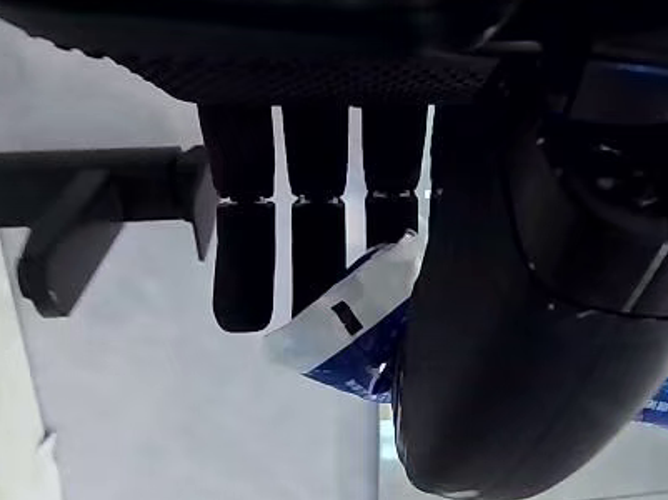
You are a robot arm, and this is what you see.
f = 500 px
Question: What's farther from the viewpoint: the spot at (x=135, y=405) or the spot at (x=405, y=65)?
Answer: spot at (x=135, y=405)

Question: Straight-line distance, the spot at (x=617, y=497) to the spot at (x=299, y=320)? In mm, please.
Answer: 600

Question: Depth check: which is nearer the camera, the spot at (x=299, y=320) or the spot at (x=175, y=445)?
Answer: spot at (x=299, y=320)

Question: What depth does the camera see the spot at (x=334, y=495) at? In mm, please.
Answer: 530

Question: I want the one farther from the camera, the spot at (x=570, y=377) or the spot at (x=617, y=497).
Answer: spot at (x=617, y=497)

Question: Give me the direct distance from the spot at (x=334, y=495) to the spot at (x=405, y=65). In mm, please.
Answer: 546

